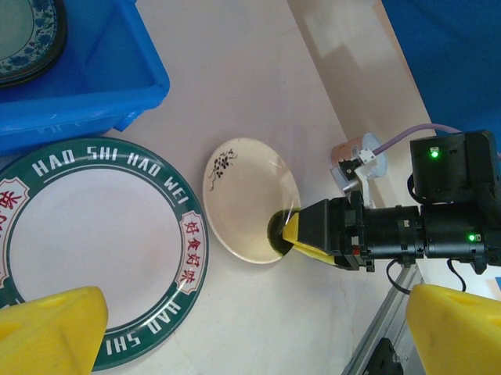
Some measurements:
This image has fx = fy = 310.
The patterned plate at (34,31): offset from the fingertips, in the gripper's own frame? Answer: Left 176 mm, up 79 mm, forward 202 mm.
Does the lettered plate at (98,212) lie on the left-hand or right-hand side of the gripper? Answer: Left.
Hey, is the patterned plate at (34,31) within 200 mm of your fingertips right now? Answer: No.
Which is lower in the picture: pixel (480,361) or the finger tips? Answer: Pixel (480,361).
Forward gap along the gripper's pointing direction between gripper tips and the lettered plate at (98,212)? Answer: About 152 mm.
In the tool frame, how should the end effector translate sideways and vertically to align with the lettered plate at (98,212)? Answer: Left 131 mm, down 59 mm.
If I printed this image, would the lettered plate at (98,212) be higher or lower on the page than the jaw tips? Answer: Higher.
